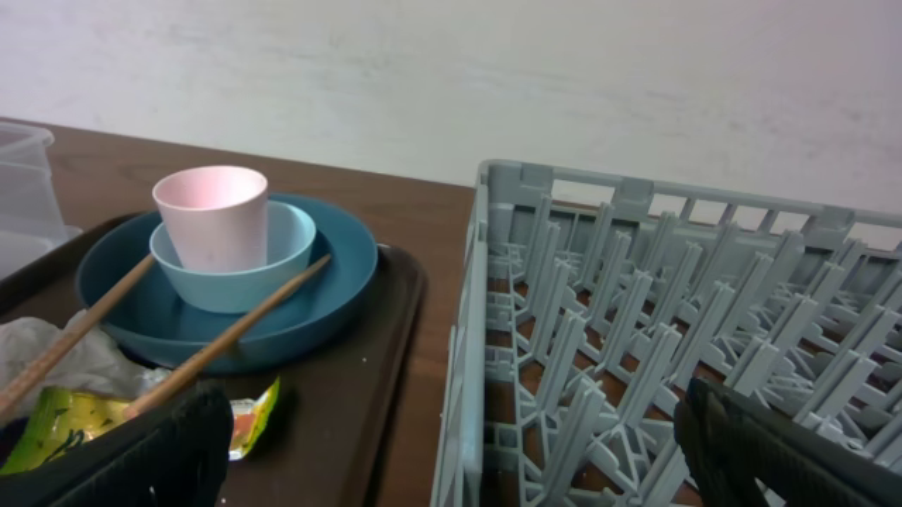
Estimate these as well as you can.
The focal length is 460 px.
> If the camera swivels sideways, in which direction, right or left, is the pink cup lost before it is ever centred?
right
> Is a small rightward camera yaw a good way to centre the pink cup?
no
